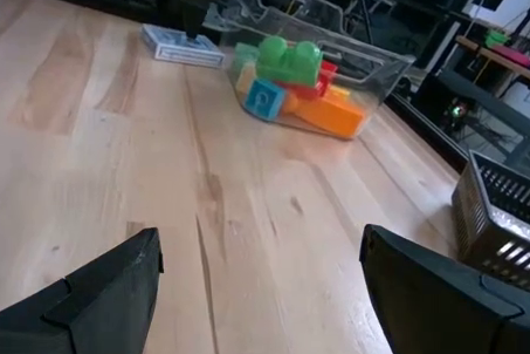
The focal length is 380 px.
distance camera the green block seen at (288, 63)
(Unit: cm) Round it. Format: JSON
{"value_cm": 38}

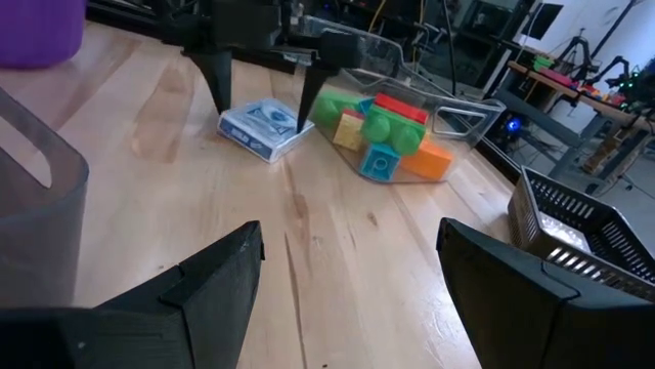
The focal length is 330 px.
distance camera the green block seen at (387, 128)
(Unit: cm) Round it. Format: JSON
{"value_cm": 34}

